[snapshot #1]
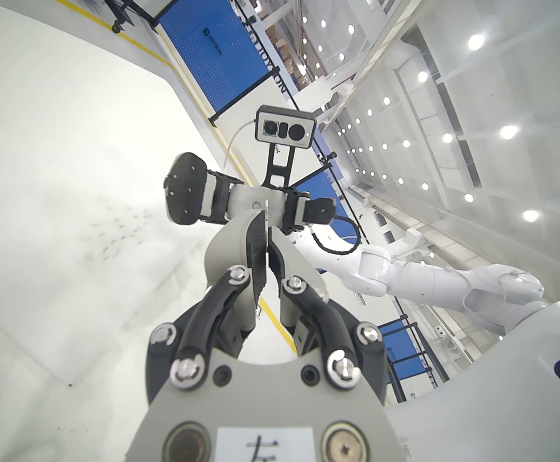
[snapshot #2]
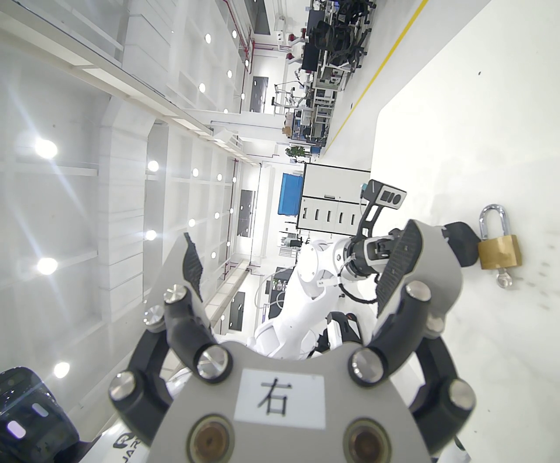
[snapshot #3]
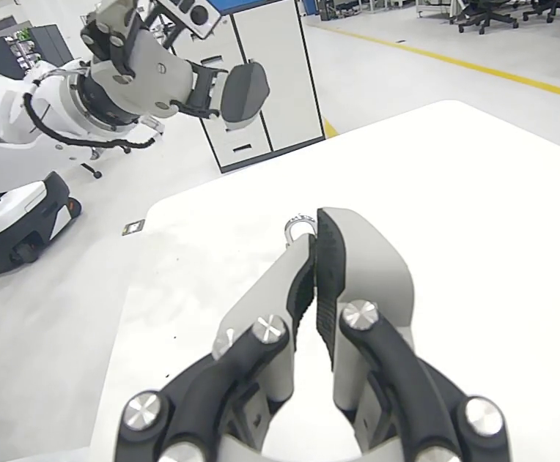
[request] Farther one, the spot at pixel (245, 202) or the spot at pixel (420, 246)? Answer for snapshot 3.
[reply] spot at pixel (245, 202)
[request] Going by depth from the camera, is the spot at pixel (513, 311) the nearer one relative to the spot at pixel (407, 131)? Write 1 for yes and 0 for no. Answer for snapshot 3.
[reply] 1
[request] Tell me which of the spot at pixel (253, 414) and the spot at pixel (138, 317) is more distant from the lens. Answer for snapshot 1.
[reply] spot at pixel (138, 317)
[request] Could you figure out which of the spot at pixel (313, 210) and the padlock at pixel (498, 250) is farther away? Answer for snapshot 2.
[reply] spot at pixel (313, 210)
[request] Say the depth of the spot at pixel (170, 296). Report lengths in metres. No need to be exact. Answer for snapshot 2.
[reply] 0.1
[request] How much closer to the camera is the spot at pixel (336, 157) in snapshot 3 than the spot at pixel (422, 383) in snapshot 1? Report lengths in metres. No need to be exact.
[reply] 2.5
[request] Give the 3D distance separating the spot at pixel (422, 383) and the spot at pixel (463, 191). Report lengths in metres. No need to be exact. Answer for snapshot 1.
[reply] 3.7
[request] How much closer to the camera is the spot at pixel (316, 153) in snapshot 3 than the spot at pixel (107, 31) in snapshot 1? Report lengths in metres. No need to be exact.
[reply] 1.1
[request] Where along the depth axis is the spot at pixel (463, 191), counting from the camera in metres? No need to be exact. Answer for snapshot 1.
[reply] 4.1
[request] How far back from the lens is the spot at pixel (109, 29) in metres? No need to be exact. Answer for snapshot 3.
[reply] 0.3
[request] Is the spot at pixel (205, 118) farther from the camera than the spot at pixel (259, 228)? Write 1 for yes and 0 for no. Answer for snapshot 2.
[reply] 0
